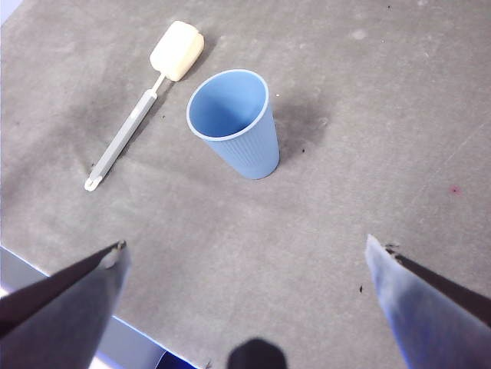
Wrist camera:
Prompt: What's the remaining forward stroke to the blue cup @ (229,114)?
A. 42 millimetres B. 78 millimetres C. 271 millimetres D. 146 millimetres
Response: C. 271 millimetres

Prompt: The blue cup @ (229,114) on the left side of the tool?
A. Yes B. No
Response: A. Yes

